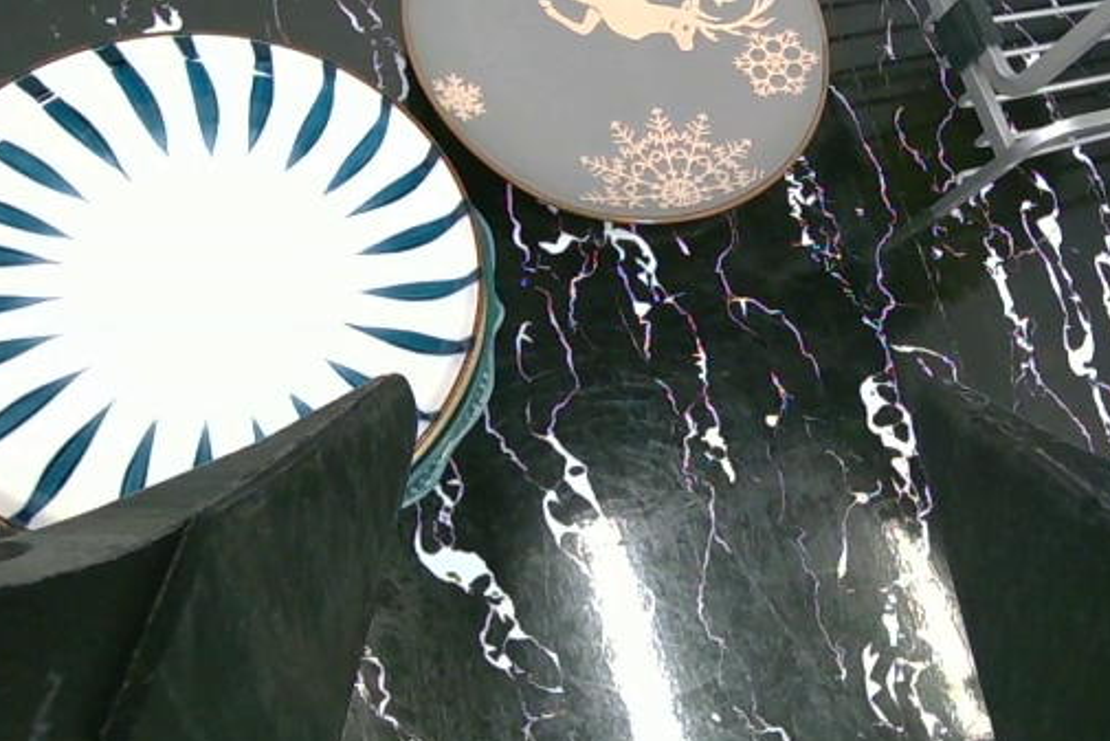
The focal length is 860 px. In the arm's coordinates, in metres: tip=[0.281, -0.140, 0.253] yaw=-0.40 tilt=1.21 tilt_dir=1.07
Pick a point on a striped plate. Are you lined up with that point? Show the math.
Striped plate: pixel (227, 236)
Going straight down, the gripper lands at: (524, 507)
Offset right in the image: about -0.127 m
Offset up in the image: about 0.094 m
Image right, in the arm's axes = (cos(yaw), sin(yaw)) = (cos(-0.40), sin(-0.40)) = (0.921, -0.389)
Image up, in the arm's axes = (-sin(yaw), cos(yaw)) = (0.389, 0.921)
Move = offset right * image right + offset up * image up = -0.127 * (0.921, -0.389) + 0.094 * (0.389, 0.921) = (-0.080, 0.136) m
Target = tip + move = (0.281, -0.140) + (-0.080, 0.136) = (0.201, -0.004) m
Length of the move = sqrt((-0.080)^2 + 0.136^2) = 0.158 m
Lined up (within 0.02 m)? 0.158 >= 0.02, so no
